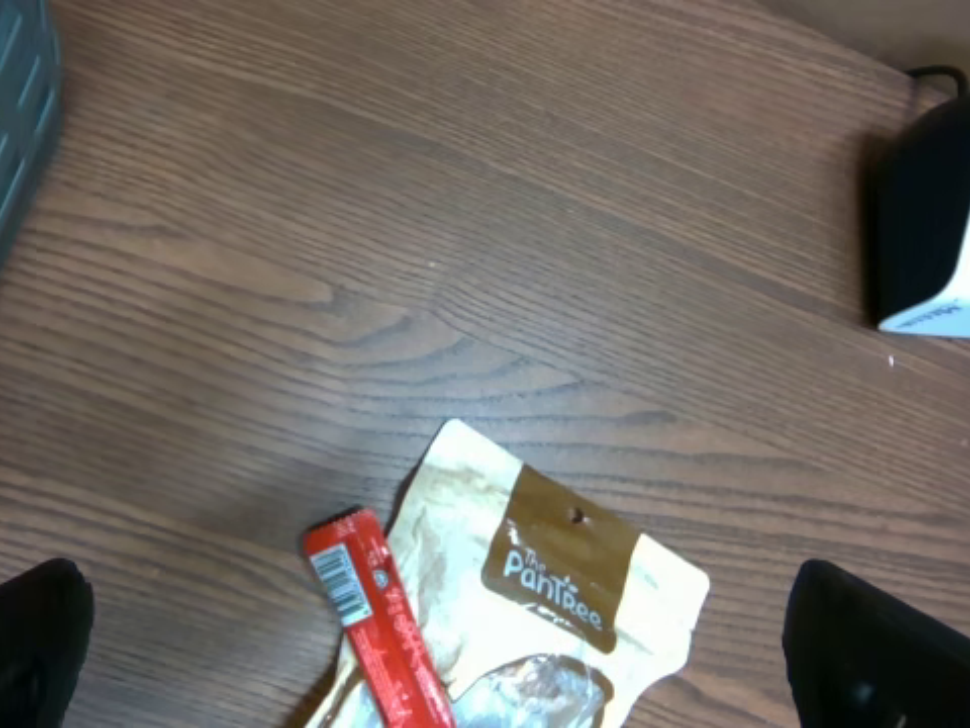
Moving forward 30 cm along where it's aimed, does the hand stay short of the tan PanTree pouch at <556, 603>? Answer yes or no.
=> no
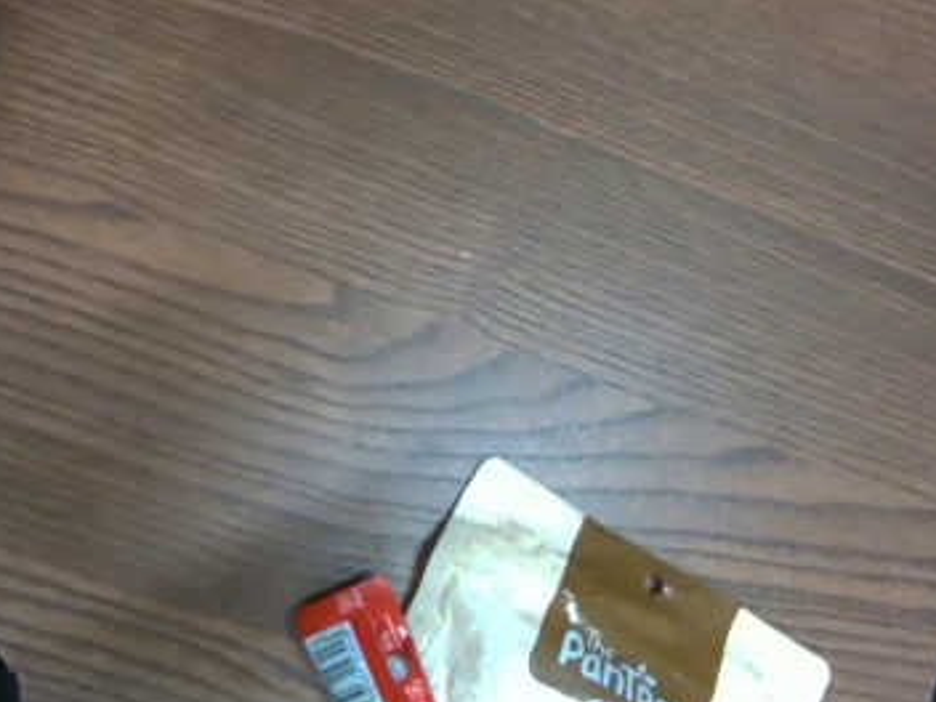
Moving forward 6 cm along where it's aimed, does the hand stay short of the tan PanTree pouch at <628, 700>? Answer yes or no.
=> yes
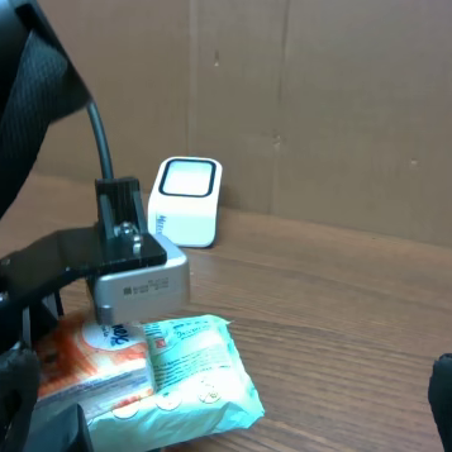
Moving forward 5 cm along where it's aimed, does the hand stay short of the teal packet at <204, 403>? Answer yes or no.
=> yes
